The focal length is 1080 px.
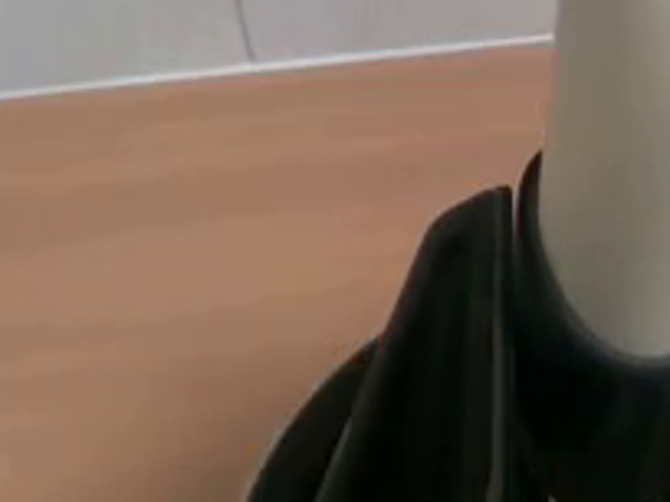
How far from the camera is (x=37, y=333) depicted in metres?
0.507

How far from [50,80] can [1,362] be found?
0.869 ft

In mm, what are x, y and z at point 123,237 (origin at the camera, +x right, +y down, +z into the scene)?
(-101, -6, 551)

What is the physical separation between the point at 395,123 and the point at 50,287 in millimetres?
202

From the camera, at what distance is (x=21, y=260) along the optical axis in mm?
547

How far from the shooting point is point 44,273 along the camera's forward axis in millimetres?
539

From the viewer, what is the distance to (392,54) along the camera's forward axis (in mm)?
683

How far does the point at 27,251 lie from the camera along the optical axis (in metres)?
0.553

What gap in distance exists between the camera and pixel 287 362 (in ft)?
1.551

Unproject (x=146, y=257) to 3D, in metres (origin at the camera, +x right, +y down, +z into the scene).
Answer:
(-0.088, 0.004, 0.538)

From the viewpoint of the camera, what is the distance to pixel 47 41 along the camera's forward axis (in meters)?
0.693

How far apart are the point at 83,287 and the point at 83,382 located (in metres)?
0.062

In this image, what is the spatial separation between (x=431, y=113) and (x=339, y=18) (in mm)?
114

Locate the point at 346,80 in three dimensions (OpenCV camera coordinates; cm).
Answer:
(0.9, -10.1, 64.2)

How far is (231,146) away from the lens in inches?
23.75

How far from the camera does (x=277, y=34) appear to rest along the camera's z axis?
690 millimetres
